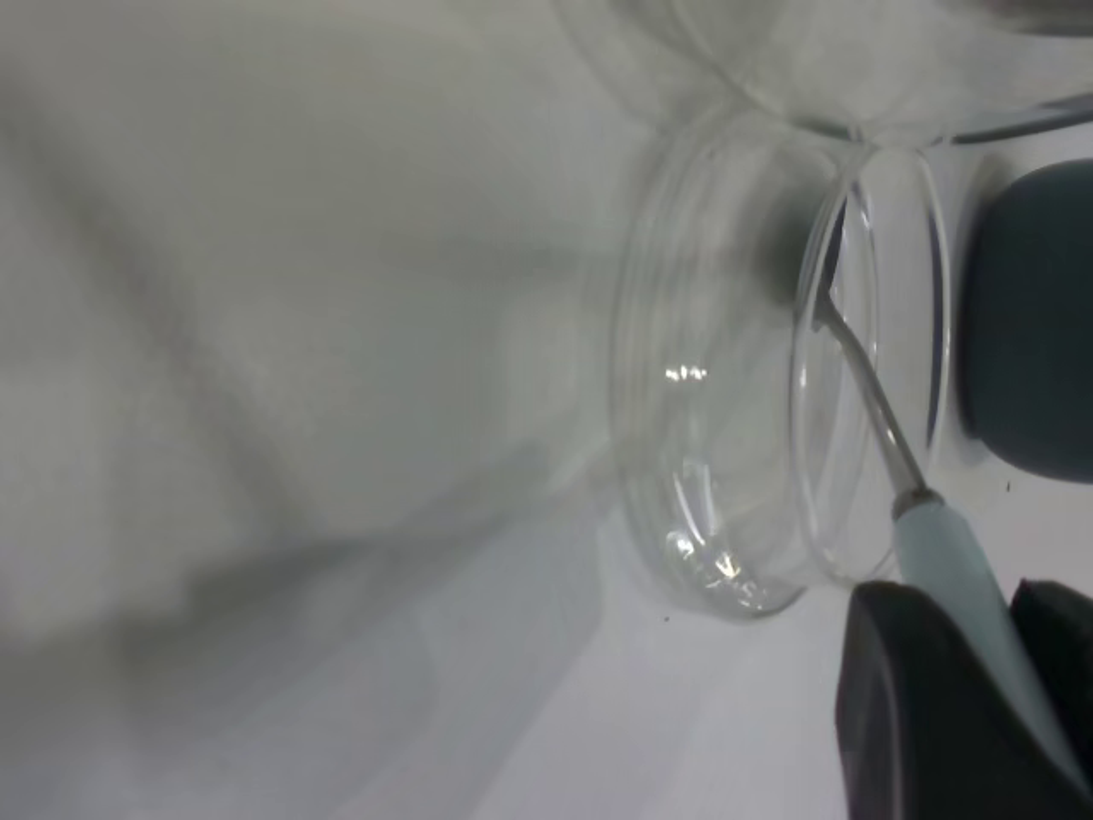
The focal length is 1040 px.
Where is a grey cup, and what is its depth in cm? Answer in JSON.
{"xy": [1034, 327], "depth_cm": 29.1}
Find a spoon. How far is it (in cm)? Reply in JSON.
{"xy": [940, 549], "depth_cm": 12.7}
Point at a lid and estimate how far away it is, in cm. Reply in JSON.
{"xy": [718, 427], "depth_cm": 18.8}
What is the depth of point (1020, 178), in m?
0.318
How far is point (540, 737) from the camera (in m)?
0.157
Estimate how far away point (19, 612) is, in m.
0.091
